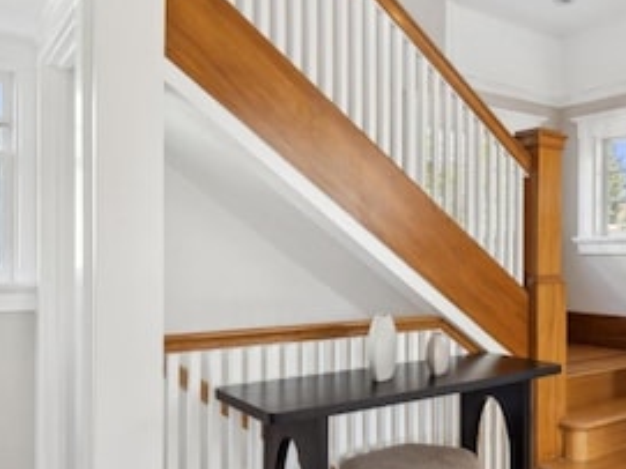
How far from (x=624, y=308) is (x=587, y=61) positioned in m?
1.81

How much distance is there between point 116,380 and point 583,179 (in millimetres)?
3548

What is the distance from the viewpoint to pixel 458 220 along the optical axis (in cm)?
276

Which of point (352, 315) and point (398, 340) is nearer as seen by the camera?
point (398, 340)

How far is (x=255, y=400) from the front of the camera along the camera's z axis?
2078 millimetres

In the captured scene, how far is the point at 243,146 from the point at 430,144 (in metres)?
0.82

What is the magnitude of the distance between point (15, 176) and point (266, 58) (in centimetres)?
152

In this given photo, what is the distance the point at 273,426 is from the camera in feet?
7.29

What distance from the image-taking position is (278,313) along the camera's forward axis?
141 inches

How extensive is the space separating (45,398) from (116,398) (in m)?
1.11

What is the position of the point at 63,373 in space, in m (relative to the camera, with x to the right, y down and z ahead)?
(-0.99, 0.59, 3.05)

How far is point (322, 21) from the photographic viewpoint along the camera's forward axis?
2563 millimetres

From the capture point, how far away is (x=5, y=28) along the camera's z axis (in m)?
3.21

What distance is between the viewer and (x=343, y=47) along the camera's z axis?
99.7 inches

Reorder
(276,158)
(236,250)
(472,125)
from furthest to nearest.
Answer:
(236,250) → (472,125) → (276,158)

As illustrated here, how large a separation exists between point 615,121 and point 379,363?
293 centimetres

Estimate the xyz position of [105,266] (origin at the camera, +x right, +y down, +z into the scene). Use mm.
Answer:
(-575, 103, 2129)

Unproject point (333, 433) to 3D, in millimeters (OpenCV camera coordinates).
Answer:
(97, 803, 2646)

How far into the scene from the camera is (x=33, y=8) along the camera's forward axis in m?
2.94

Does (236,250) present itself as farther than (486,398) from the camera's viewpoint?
Yes

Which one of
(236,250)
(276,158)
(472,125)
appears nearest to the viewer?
(276,158)

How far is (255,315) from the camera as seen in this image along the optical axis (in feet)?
11.5

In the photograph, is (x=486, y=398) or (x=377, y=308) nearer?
(x=486, y=398)
